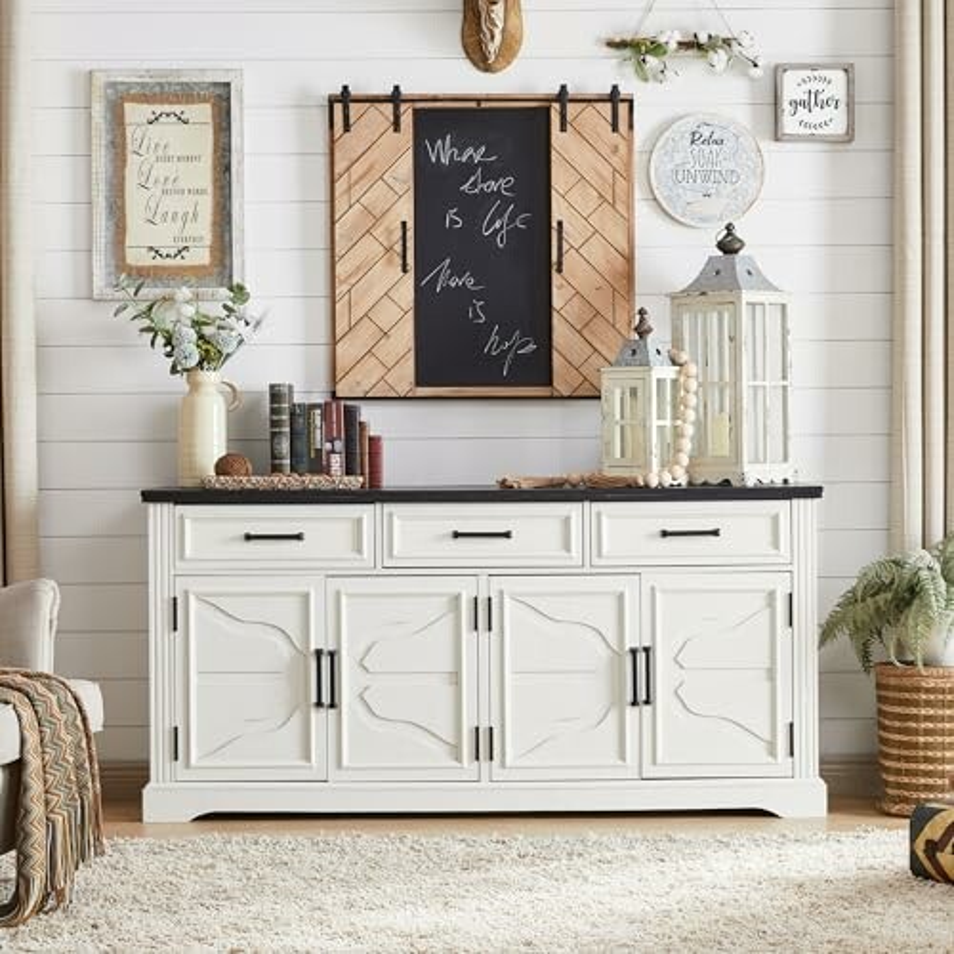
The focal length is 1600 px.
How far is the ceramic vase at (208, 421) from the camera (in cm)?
434.0
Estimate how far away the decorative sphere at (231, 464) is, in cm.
423.4
